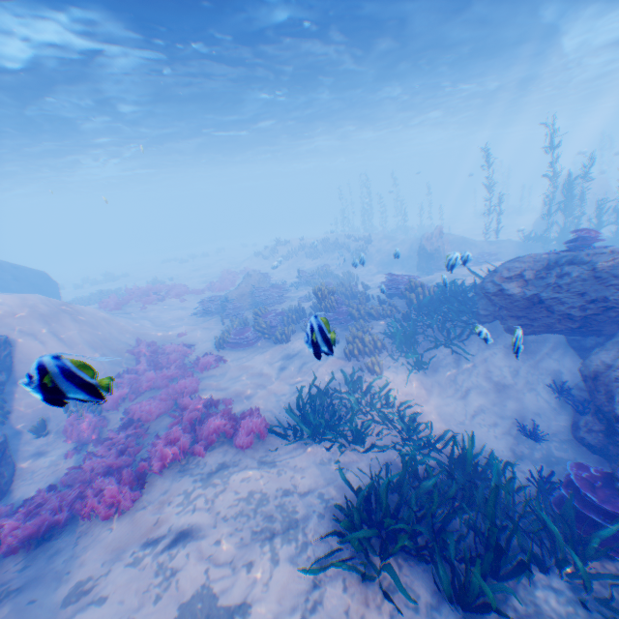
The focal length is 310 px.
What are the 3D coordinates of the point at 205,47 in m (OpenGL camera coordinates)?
(-4.64, 11.67, -13.80)

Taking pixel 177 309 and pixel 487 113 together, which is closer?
pixel 177 309

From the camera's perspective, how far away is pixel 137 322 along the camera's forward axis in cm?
1628

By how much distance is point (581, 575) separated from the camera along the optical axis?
461 centimetres

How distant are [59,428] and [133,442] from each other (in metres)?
3.49

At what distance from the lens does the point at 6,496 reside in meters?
7.58

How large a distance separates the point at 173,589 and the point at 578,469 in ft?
23.0

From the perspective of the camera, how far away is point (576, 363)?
852cm

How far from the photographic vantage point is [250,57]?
1527cm

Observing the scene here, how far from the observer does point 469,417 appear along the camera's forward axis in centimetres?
825

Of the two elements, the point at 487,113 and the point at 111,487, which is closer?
the point at 111,487

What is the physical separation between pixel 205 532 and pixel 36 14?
16.3 m

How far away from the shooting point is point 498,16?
14.8 metres

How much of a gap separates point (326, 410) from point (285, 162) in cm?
5567

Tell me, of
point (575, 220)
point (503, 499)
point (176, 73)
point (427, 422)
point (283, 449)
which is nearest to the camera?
point (503, 499)

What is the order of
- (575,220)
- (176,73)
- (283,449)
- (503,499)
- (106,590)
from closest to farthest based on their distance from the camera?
(106,590) < (503,499) < (283,449) < (176,73) < (575,220)

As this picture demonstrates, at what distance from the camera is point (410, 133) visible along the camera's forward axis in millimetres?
44312

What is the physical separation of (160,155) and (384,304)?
33157mm

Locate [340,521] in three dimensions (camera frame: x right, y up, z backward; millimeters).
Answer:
(476, -3213, -4684)

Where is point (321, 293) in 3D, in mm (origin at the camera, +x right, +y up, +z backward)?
(507, 670, -12984)

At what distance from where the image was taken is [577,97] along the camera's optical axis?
3578cm

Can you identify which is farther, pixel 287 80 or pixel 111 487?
pixel 287 80

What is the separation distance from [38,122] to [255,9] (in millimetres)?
17248
